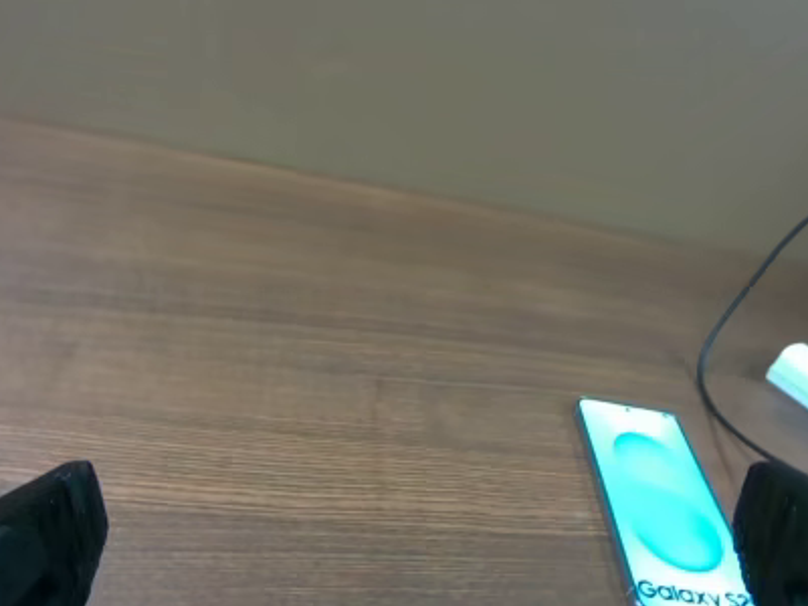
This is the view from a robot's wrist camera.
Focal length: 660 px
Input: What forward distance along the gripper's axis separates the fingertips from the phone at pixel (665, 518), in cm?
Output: That'd be 18.2 centimeters.
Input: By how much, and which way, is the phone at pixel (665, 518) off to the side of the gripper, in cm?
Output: Best guess: 12.7 centimeters right.
